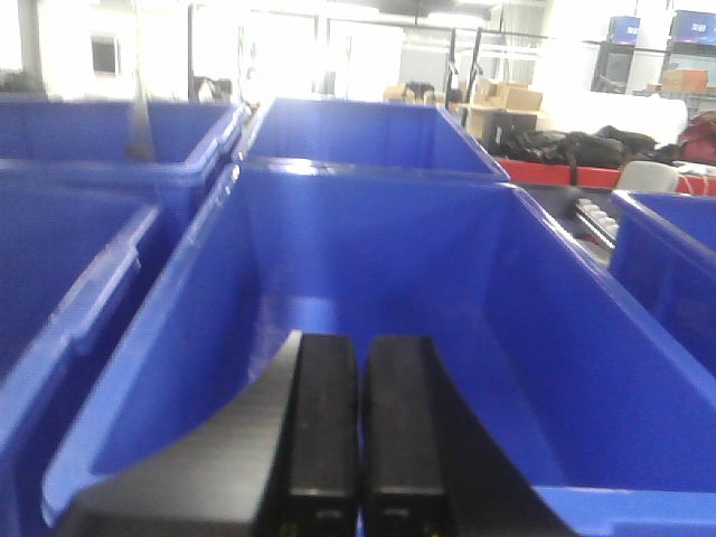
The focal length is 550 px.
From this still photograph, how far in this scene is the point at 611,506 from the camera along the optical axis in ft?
0.810

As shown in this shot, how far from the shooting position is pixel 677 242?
54.1 cm

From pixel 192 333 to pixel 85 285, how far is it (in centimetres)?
8.3

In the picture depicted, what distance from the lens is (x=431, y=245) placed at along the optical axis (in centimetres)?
67.9

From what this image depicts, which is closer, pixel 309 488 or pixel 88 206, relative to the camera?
pixel 309 488

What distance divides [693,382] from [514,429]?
20.7 cm

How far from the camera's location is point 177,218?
1.785 ft

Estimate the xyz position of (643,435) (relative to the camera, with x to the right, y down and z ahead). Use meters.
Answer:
(0.199, 0.127, 0.368)

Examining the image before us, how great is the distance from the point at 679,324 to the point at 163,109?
72.1 cm

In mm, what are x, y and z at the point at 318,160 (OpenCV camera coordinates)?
(-50, -165, 1080)

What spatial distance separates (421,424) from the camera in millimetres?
85

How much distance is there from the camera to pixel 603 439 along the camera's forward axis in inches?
16.30

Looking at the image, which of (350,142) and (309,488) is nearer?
(309,488)

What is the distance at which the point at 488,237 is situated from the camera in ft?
2.206

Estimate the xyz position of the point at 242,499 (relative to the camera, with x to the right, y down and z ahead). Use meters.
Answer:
(-0.011, 0.029, 0.063)

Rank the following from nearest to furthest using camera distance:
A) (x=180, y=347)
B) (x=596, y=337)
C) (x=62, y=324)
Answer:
(x=62, y=324)
(x=180, y=347)
(x=596, y=337)

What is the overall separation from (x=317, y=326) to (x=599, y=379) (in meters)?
0.315

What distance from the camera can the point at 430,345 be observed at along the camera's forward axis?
0.113 metres

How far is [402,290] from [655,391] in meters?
0.364

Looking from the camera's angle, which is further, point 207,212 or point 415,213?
point 415,213

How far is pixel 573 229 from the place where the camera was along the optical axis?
109.1 centimetres

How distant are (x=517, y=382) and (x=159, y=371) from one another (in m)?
0.382

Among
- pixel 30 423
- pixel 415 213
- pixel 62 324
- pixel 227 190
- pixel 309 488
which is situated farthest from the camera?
pixel 415 213
